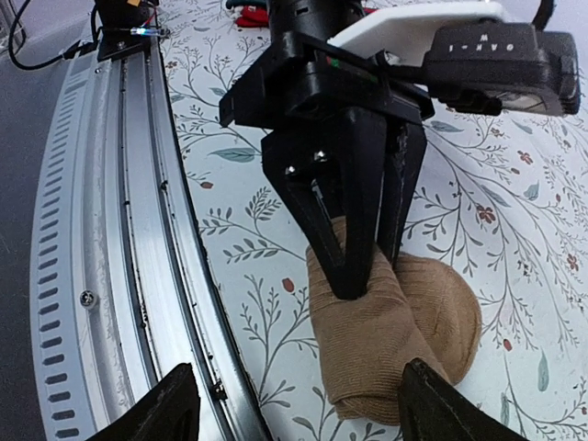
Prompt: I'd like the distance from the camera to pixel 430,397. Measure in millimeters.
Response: 72 mm

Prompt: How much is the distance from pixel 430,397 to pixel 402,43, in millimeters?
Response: 127 mm

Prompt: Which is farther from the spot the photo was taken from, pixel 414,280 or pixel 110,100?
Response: Pixel 110,100

